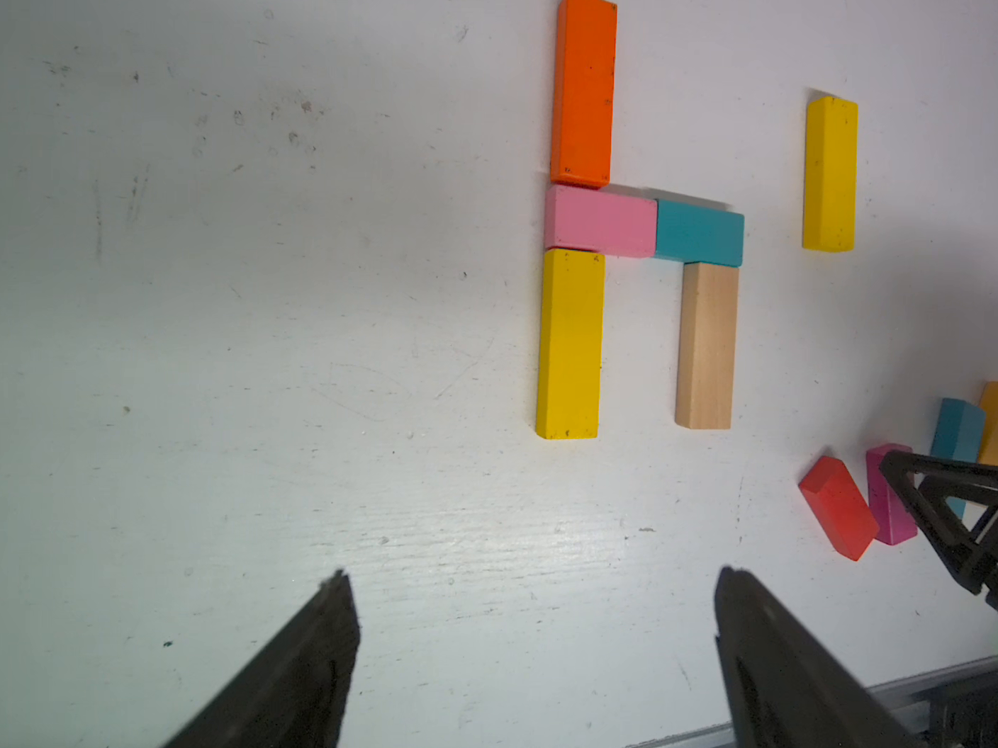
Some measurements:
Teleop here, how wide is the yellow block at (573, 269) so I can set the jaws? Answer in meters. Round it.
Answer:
approx. 0.03 m
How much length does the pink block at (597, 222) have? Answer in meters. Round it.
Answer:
approx. 0.06 m
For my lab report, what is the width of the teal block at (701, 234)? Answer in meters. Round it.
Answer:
approx. 0.03 m
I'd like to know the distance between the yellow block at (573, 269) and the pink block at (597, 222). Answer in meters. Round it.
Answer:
approx. 0.03 m
